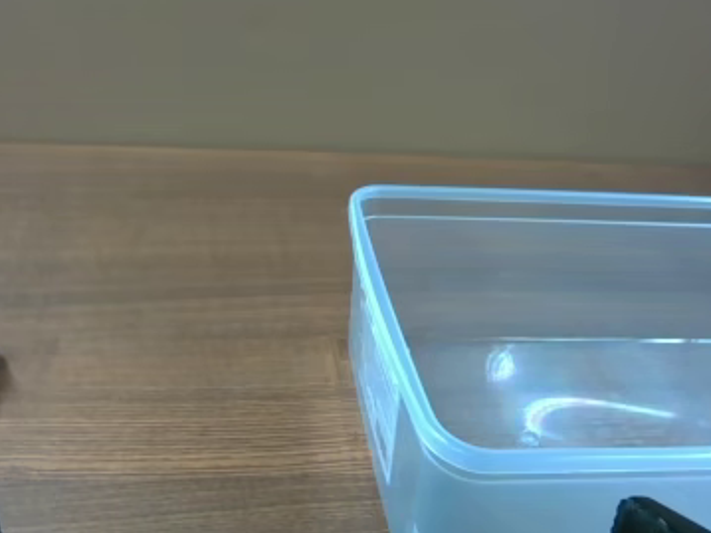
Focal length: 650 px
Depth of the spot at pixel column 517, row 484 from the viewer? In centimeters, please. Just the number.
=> 20.4
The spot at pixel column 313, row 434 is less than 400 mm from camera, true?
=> yep
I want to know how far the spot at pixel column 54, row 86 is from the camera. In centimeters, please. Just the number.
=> 54.7
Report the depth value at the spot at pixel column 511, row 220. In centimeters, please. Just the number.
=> 35.5
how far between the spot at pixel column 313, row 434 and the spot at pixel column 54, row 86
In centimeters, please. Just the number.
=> 41.0
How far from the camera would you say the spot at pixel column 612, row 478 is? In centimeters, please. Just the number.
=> 20.5
